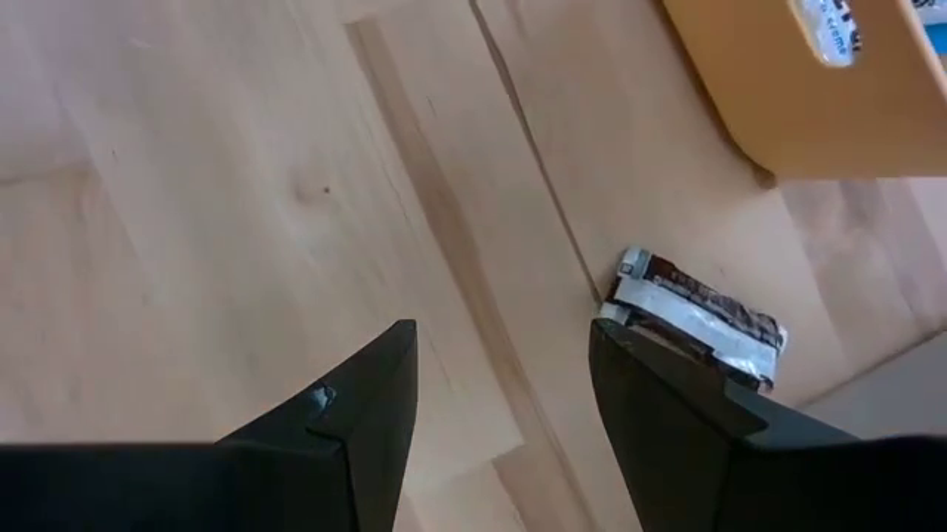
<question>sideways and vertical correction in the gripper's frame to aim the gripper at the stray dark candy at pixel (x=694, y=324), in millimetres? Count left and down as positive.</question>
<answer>[-66, 22]</answer>
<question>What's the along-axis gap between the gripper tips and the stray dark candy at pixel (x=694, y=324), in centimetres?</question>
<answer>5.1</answer>
